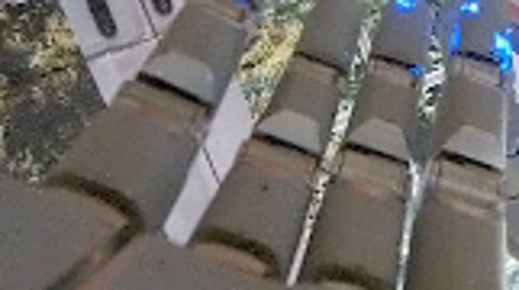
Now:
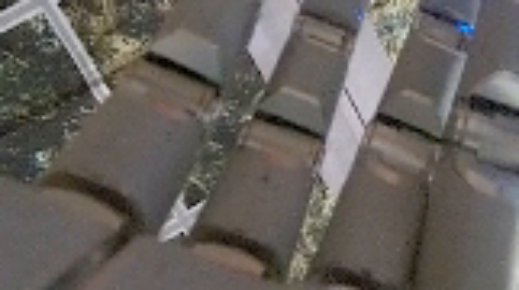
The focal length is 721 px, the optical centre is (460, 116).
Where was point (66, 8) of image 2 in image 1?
out of view
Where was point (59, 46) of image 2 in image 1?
out of view
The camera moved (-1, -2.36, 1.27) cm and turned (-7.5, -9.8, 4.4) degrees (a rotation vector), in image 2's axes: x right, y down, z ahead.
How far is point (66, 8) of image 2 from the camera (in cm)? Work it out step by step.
Same point in image 1: out of view, so can't triangulate
Depth by eye ≈ 56.0 cm
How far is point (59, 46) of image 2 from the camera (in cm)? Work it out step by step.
Same point in image 1: out of view, so can't triangulate
Depth by eye ≈ 56.5 cm
